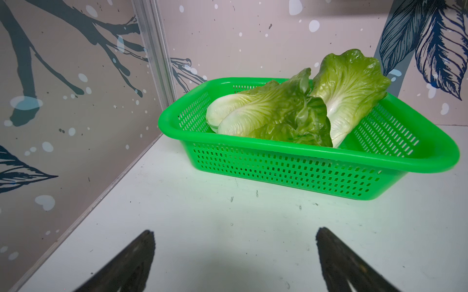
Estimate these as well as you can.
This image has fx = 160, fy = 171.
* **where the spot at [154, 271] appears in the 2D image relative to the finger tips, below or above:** below
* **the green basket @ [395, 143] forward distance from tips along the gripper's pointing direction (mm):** 151
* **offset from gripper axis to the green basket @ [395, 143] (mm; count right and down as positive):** (239, 21)
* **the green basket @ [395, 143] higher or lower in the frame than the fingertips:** higher
